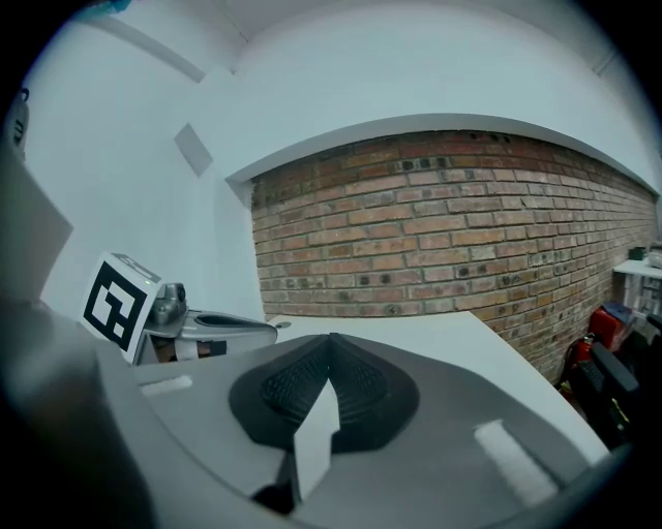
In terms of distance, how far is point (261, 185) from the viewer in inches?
27.56

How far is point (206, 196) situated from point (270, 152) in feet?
1.160

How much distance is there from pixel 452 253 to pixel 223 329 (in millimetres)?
651

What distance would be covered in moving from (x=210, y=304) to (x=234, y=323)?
60.5cm

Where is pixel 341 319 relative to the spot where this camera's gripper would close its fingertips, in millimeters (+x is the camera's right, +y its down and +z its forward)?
(49, 179, 500)

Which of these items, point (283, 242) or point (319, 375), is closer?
point (319, 375)

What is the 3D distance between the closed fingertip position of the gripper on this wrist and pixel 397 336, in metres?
0.424

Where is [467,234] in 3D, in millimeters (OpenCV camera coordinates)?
(491, -103, 458)

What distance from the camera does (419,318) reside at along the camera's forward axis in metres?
0.507

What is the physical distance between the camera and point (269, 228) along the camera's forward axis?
2.293ft

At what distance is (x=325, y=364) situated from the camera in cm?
9.8

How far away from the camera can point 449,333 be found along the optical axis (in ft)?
1.234

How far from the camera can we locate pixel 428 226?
501 millimetres

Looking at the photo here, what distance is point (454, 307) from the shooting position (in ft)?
1.589

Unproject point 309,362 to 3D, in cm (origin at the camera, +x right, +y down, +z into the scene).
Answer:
(-1.3, 5.9, 8.3)

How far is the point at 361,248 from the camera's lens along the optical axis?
1.902 feet

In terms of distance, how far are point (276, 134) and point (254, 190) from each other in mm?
317

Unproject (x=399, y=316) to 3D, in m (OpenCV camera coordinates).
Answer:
(0.260, 0.207, 0.550)

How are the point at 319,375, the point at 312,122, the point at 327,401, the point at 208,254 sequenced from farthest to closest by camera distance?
1. the point at 208,254
2. the point at 312,122
3. the point at 327,401
4. the point at 319,375

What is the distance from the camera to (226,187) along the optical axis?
0.598 meters

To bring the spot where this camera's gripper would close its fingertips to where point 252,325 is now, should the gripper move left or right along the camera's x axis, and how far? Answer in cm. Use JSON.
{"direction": "left", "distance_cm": 7.9}

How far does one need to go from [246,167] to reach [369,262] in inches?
25.10

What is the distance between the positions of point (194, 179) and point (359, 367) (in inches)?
37.45

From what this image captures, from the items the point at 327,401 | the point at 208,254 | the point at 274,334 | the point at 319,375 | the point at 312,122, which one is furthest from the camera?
the point at 208,254

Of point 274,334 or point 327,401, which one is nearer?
point 274,334

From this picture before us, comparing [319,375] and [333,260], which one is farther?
[333,260]

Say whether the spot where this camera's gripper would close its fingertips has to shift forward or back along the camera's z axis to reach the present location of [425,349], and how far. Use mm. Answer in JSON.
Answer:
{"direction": "forward", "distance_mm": 232}
